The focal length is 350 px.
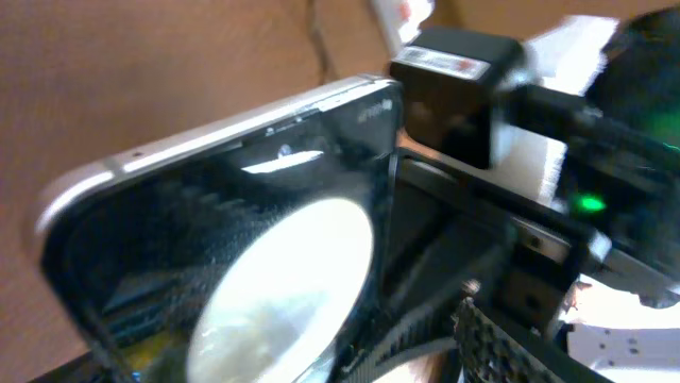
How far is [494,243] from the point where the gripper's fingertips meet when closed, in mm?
67

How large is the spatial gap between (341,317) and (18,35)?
0.215m

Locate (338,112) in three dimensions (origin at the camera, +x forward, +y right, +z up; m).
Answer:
(0.072, 0.000, 0.017)

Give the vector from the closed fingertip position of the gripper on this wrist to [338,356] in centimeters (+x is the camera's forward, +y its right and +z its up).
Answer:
(2.1, 0.0, -2.2)

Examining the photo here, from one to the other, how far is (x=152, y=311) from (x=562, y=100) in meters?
0.117

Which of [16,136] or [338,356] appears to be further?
[16,136]

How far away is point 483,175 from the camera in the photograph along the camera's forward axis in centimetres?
14.7

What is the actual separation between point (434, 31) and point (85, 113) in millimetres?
192

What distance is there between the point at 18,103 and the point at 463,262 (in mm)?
223

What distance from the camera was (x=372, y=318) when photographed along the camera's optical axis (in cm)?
12.1

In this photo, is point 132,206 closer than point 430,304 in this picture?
Yes

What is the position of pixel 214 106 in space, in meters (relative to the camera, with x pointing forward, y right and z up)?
(0.256, -0.094, 0.063)

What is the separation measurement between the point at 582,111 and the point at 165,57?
0.242 m

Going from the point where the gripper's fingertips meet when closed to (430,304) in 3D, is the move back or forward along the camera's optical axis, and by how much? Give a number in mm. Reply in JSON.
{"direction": "forward", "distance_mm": 27}

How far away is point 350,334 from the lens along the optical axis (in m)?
0.115

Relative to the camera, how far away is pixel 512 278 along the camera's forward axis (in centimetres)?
14.4

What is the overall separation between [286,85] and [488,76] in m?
0.247

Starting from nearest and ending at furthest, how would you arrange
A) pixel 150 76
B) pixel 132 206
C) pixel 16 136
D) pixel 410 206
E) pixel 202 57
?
pixel 132 206 → pixel 410 206 → pixel 16 136 → pixel 150 76 → pixel 202 57

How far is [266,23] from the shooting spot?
1.011 ft

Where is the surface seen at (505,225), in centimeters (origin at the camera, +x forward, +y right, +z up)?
(13.0, 6.2, -1.2)

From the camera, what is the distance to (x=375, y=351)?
0.388 ft

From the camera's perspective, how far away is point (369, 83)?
0.249 ft

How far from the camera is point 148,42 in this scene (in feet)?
0.740

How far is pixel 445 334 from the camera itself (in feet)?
0.456

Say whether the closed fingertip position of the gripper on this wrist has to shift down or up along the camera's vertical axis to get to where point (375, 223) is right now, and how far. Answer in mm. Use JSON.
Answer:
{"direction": "up", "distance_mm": 25}

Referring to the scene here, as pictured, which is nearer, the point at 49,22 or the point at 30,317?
the point at 30,317

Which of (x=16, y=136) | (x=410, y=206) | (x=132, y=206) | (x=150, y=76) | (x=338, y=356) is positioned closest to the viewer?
(x=132, y=206)
